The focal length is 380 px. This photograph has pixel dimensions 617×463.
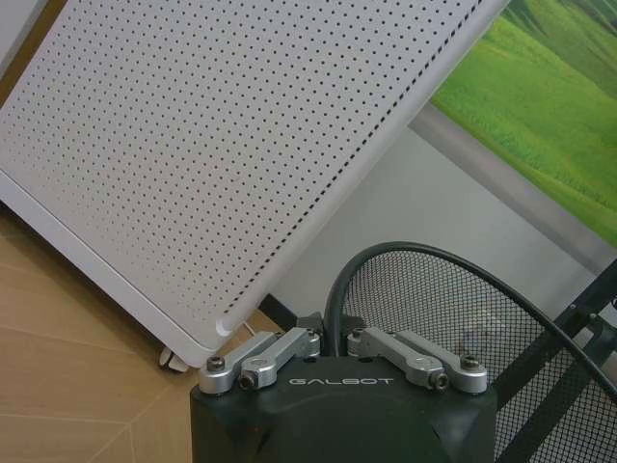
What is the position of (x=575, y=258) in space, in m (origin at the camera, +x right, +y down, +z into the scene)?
(0.717, 0.059, 1.018)

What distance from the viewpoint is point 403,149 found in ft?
3.479

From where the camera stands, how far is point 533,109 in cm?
100.2

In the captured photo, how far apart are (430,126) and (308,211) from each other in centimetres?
62.2

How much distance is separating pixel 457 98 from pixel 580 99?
310 millimetres

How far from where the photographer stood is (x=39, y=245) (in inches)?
28.34

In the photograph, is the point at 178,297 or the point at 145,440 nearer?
the point at 145,440

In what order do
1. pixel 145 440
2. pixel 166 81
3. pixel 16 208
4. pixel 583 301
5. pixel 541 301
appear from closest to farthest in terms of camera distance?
1. pixel 145 440
2. pixel 166 81
3. pixel 16 208
4. pixel 583 301
5. pixel 541 301

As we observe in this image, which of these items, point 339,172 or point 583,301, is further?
point 583,301

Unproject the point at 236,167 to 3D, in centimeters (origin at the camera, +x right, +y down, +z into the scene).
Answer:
(-11.4, -10.8, 59.5)

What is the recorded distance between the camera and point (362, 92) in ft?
1.831

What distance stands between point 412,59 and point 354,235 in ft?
2.009

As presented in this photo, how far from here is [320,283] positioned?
112.8 cm

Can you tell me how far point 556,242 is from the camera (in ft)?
3.350

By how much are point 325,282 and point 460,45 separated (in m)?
0.726

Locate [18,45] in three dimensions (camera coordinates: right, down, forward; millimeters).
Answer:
(-511, -334, 663)

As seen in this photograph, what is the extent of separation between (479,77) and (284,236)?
0.777 m

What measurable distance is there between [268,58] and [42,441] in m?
0.583

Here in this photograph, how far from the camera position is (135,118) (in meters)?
0.612

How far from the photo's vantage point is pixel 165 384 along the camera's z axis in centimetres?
64.9

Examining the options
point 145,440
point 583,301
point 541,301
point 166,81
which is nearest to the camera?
point 145,440

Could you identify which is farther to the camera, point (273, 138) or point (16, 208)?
point (16, 208)

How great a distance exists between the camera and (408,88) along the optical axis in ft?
1.815
